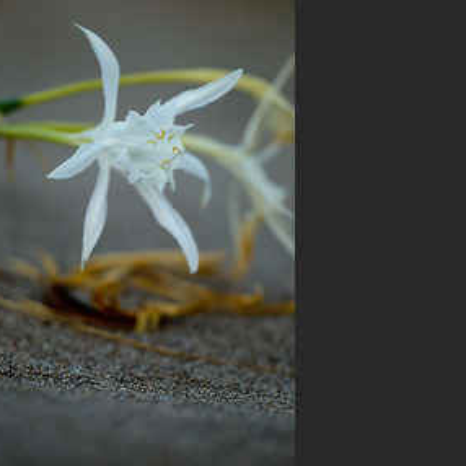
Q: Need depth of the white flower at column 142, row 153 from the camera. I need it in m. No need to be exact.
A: Around 0.55 metres.
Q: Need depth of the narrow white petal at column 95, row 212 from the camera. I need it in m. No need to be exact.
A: Around 0.55 metres.
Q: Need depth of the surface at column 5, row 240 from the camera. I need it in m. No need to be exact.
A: Around 0.71 metres.
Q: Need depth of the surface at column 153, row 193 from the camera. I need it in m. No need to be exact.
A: Around 0.56 metres.
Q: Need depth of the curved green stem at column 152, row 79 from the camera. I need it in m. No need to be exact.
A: Around 0.63 metres.
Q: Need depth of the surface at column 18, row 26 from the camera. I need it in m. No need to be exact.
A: Around 0.63 metres.
